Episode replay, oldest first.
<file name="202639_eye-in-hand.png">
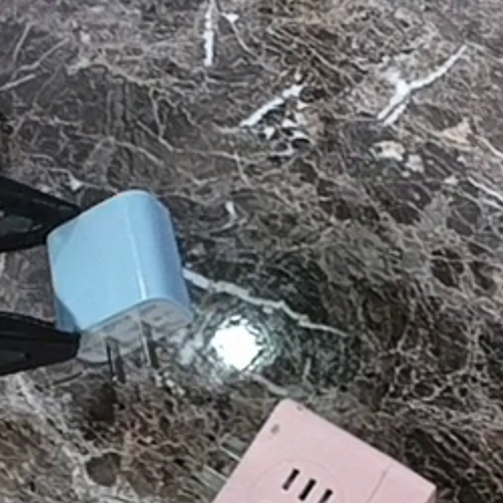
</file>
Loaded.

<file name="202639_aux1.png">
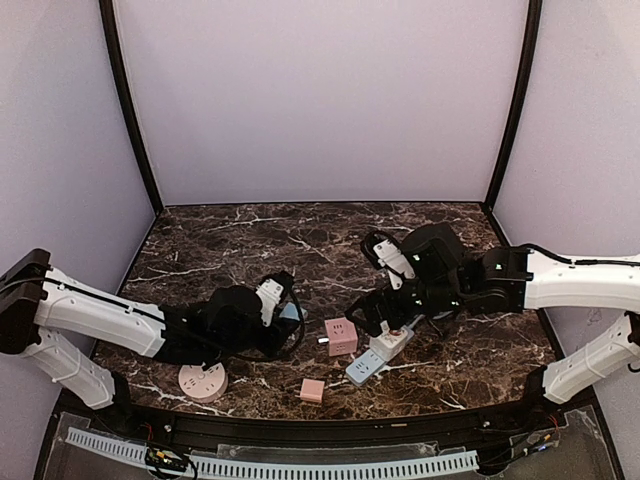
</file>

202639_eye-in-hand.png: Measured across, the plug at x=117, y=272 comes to 4 cm.
